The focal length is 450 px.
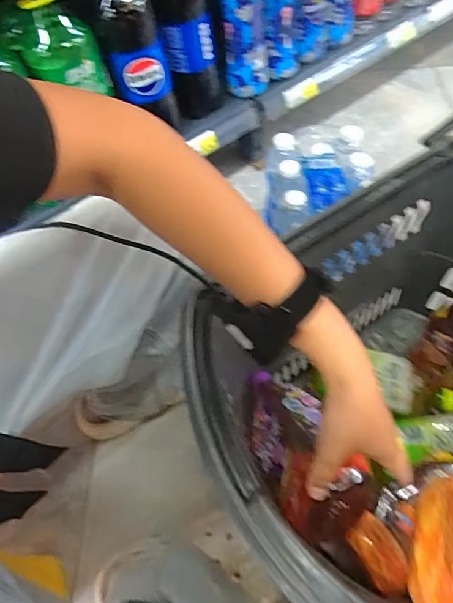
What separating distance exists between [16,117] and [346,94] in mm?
1106

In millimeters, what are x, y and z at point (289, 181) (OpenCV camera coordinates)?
(111, -211, 761)

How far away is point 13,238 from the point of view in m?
0.454

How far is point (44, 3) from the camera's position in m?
0.600

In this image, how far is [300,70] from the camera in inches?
36.92

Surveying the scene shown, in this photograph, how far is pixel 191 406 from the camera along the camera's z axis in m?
0.398

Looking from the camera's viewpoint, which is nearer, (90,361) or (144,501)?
(90,361)

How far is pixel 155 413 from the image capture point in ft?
2.482

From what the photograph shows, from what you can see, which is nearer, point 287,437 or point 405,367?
point 287,437

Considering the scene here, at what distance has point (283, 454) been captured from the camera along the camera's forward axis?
20.32 inches

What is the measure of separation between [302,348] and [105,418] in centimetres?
51.4

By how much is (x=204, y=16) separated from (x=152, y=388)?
624 mm

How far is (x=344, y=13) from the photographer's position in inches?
37.06

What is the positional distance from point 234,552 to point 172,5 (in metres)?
0.844

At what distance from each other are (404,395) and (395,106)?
0.854 meters

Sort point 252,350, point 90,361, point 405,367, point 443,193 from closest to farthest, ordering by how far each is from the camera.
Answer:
point 252,350 → point 90,361 → point 443,193 → point 405,367

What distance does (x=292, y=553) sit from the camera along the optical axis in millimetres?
356

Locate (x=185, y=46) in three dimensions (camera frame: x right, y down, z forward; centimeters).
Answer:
(-7.6, -47.1, 77.4)

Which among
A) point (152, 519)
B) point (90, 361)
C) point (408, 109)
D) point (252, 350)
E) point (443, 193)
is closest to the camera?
point (252, 350)

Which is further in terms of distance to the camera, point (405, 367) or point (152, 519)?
point (152, 519)

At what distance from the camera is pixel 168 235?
0.295 meters

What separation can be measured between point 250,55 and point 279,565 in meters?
0.857

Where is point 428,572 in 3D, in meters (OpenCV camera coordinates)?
(0.095, 0.124, 0.226)
